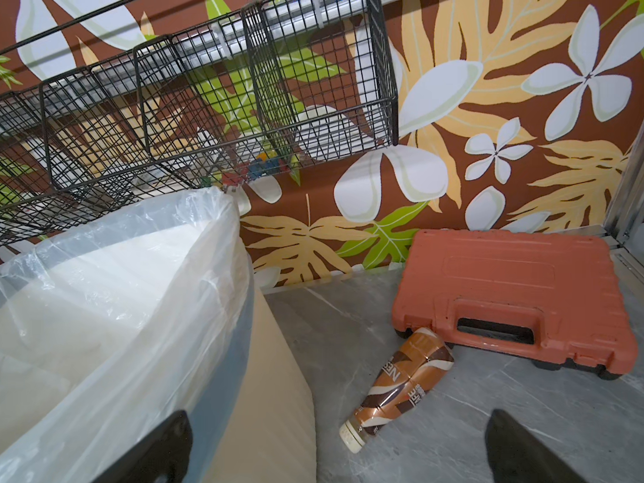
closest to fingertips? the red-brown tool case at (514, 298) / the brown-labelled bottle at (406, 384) the brown-labelled bottle
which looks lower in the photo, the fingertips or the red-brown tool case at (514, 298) the fingertips
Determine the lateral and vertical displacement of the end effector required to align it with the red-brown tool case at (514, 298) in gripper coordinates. right by 0.236 m and down by 0.126 m
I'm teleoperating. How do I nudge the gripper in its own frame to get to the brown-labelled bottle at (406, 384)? right by 0.087 m, down by 0.191 m and forward by 0.184 m
